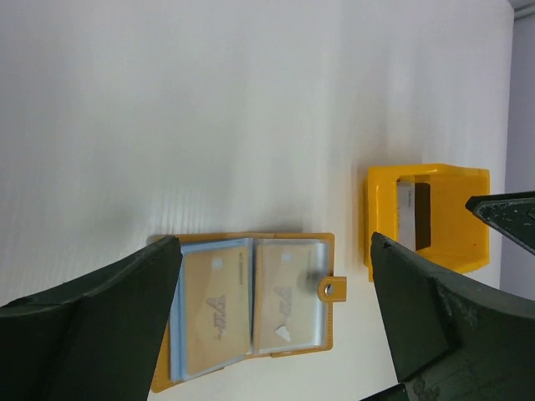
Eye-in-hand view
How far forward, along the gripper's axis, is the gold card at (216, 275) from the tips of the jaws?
0.03 metres.
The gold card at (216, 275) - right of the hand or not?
Nope.
